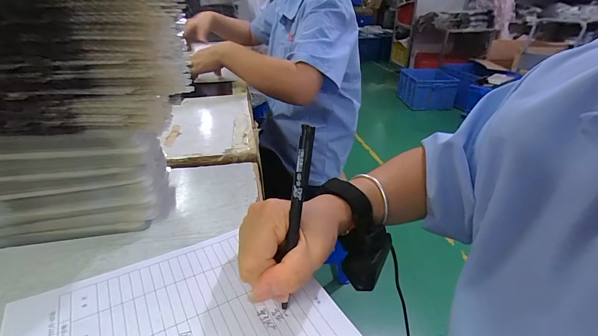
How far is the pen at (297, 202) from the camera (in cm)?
22.3
